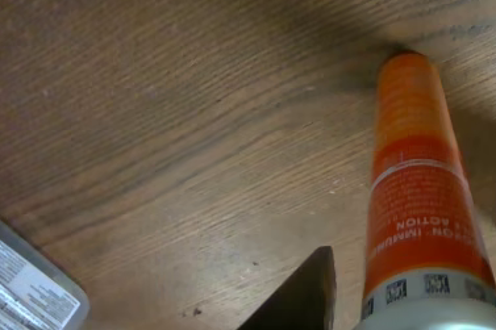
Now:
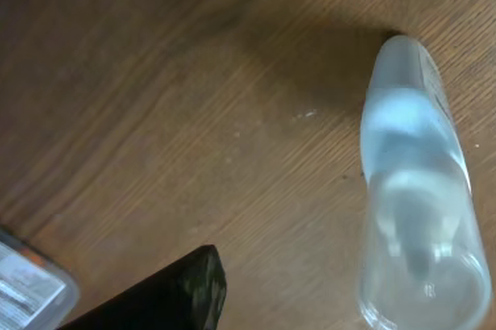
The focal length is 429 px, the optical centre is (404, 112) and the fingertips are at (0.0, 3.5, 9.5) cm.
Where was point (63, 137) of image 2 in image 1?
[128, 152]
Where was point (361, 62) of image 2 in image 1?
[492, 154]
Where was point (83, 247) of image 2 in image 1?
[108, 264]
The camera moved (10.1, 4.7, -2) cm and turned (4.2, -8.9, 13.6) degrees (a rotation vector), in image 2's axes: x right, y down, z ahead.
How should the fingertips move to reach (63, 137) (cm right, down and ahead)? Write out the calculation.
Same point in image 1: (128, 152)
Lens distortion: small
With the camera's turn undone = (128, 152) rotated by (-4.2, 8.9, -13.6) degrees = (230, 232)
Shift in x = 230 - 63 = 167 px
Pixels from centre = 230 - 404 = -174 px
Depth = (focal length × move right - pixels from centre × move ahead) / shift = (429 × 10.1 - (-174) × (-2)) / 167 = (4332.9 - 348) / 167 = 3984.9 / 167 = 23.9 cm
Right of the camera ≈ -19.3 cm
Down from the camera ≈ 1.4 cm
From the fingertips = (right, down, depth) - fingertips = (-19.3, 1.4, 23.9) - (0.0, 3.5, 9.5) = (-19.3, -2.1, 14.4) cm
Would closing now pinch that exact spot? no
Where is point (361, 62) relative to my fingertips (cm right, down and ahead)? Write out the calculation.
Same point in image 1: (492, 154)
Lens distortion: small
With the camera's turn undone = (492, 154) rotated by (-4.2, 8.9, -13.6) degrees = (577, 157)
Shift in x = 577 - 361 = 216 px
Pixels from centre = 577 - 404 = 173 px
Depth = (focal length × move right - pixels from centre × move ahead) / shift = (429 × 10.1 - 173 × (-2)) / 216 = (4332.9 - (-346)) / 216 = 4678.9 / 216 = 21.7 cm
Right of the camera = (x - centre x) × depth / focal length = (361 - 404) × 21.7 / 429 = -2.2 cm
Down from the camera = (y - centre y) × depth / focal length = (62 - 112) × 21.7 / 429 = -2.5 cm
From the fingertips = (right, down, depth) - fingertips = (-2.2, -2.5, 21.7) - (0.0, 3.5, 9.5) = (-2.2, -6.0, 12.2) cm
Would closing now pinch that exact spot? no
